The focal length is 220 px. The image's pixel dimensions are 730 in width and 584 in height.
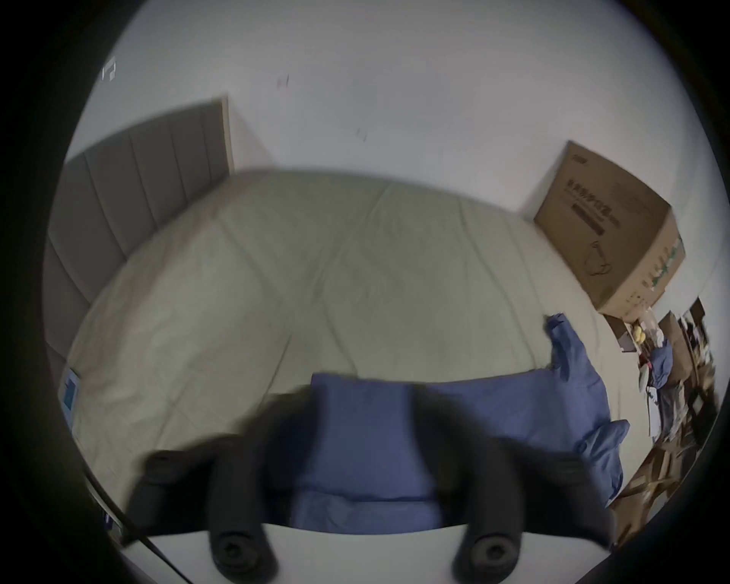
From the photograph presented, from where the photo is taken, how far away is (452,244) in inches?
20.02

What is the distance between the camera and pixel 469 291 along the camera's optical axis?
40.1 centimetres

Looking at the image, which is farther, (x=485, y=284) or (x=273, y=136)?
(x=273, y=136)

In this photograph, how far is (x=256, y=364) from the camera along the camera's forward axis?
25.3 cm

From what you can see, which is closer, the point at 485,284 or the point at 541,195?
the point at 485,284

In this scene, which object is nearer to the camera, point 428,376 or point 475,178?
point 428,376

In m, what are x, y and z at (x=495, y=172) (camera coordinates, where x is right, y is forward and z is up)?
(0.564, 0.728, 0.522)

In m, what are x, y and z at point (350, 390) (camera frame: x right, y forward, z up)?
(-0.017, 0.237, -0.115)

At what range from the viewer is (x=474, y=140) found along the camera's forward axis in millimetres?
646

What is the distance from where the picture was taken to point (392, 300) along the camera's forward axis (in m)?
0.358

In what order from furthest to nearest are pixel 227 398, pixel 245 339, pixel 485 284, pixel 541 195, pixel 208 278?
1. pixel 541 195
2. pixel 485 284
3. pixel 208 278
4. pixel 245 339
5. pixel 227 398

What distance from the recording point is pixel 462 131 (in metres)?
0.630

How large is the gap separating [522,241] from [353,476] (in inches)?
32.28

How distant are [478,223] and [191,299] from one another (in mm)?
791

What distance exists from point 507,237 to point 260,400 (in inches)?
31.05

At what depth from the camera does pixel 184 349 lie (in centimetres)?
24.0

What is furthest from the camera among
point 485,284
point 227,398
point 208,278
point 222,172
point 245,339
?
point 222,172

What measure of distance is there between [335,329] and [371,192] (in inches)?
20.61

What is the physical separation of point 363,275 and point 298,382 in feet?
0.710

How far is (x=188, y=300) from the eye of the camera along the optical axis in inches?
11.66

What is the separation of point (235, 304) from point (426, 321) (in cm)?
31.1

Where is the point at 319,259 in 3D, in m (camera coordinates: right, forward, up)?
(-0.087, 0.402, 0.063)

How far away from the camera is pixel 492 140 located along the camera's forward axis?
24.79 inches
